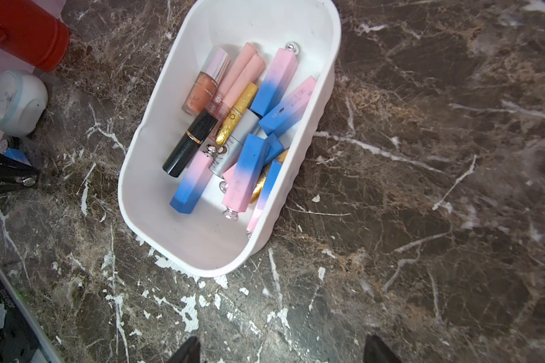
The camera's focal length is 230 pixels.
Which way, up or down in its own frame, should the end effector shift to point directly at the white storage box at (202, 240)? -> The gripper should go down.
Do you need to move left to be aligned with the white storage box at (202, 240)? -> yes
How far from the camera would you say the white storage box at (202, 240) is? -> That's 24.5 centimeters.
